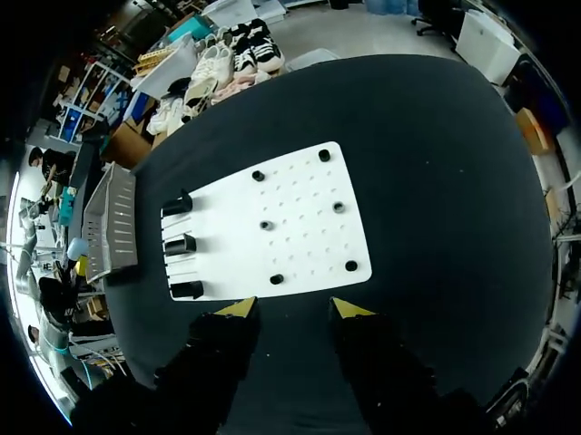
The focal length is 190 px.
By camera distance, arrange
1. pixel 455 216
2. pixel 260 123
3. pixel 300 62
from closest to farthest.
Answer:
pixel 455 216, pixel 260 123, pixel 300 62

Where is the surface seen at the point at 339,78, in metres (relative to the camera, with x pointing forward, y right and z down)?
(0.217, 0.067, -0.224)

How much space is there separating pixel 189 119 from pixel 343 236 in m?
0.707

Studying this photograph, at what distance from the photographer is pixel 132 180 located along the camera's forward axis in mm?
329

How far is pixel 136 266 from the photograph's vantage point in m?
0.307

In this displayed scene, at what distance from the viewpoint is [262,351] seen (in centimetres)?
21.6

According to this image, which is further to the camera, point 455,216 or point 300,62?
point 300,62

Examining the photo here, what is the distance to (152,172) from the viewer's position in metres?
0.313

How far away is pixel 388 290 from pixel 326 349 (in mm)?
101

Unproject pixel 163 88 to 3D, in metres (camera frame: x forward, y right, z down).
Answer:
(0.675, -0.744, -0.795)

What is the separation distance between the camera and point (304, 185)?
0.683ft

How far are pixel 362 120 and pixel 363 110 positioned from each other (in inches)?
0.70

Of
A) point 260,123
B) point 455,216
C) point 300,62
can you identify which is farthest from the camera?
point 300,62

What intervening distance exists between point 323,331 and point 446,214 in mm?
197

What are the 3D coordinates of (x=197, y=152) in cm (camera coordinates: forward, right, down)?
(27.4, -16.3, -12.6)

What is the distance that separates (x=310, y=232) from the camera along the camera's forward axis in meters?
0.202

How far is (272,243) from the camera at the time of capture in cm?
21.2

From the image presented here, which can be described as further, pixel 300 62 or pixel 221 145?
pixel 300 62

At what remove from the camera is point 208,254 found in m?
0.237

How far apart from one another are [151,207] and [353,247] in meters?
0.368

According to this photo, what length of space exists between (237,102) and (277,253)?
0.844 ft

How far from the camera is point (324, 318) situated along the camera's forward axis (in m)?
0.199
